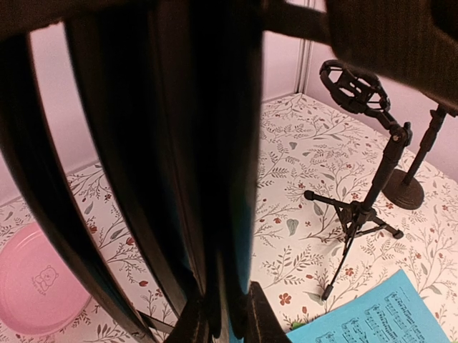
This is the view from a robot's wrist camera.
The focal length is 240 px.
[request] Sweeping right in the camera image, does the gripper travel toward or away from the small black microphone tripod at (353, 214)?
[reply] toward
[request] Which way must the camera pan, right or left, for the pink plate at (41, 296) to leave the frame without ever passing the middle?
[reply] right
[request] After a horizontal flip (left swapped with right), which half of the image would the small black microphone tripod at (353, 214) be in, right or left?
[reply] left
